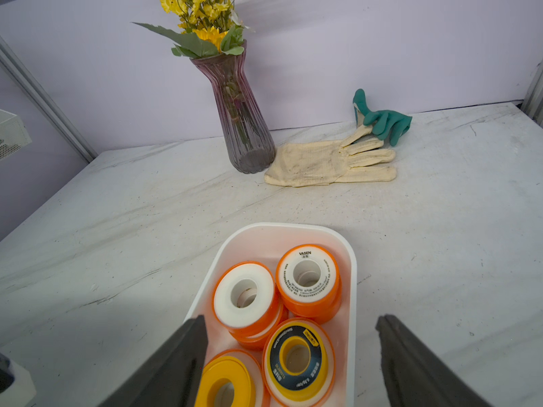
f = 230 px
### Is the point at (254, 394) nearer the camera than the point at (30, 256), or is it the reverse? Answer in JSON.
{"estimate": "point at (254, 394)"}

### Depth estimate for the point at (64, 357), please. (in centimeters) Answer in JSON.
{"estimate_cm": 31.9}

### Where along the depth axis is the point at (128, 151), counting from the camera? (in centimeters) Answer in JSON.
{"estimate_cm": 73.4}

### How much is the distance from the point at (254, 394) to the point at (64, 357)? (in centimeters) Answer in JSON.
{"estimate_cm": 27.6}

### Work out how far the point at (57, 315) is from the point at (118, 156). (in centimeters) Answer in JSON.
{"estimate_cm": 47.8}

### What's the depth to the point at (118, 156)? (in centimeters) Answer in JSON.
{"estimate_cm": 72.5}

